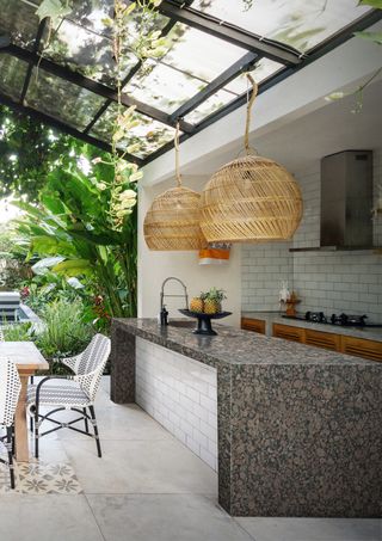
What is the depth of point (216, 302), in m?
5.14
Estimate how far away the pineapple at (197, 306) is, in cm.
514.1
